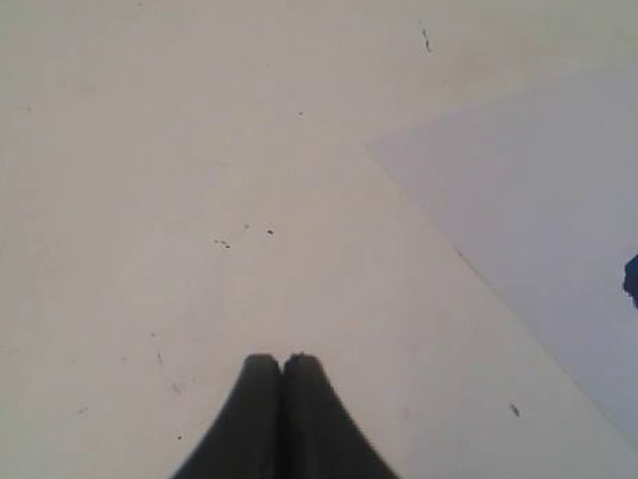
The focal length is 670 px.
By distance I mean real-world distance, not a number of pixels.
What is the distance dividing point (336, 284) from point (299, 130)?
119 millimetres

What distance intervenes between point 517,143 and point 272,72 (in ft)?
0.513

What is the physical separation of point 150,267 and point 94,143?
107mm

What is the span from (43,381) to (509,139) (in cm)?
27.0

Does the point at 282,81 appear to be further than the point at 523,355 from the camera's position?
Yes

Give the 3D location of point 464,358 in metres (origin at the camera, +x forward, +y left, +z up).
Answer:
(0.278, -0.058, -0.048)

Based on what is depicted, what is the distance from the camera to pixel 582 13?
19.26 inches

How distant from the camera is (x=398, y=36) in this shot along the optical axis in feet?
1.519

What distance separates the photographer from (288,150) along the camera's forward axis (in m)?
0.372

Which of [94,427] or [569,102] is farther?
[569,102]

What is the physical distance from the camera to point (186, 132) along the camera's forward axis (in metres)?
0.383

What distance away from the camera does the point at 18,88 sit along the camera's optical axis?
0.411 metres

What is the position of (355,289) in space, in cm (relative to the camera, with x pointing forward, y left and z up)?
(30.2, -1.6, -2.2)

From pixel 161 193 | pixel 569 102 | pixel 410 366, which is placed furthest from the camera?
pixel 569 102

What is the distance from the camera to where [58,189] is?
1.134ft

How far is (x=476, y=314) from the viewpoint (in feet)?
0.966

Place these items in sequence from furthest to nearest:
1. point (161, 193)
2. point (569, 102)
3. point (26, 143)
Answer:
point (569, 102) → point (26, 143) → point (161, 193)

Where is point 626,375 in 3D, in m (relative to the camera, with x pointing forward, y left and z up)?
(0.276, -0.119, -0.052)

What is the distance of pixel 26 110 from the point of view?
1.295ft

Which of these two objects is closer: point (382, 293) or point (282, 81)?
point (382, 293)

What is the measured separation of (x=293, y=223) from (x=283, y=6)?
0.746 feet

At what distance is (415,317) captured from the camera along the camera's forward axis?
0.292 metres

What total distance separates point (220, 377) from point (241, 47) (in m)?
0.259
